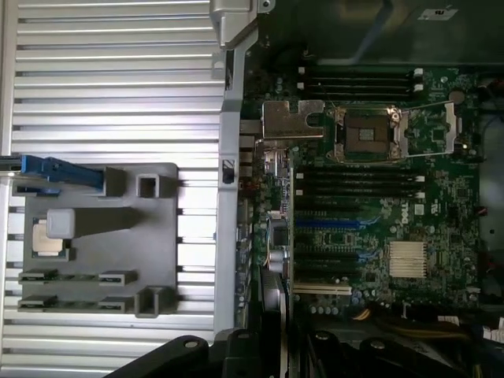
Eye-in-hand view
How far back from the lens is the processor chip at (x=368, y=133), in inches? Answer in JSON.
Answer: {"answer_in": 15.6}
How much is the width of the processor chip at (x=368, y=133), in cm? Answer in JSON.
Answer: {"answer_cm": 5.6}
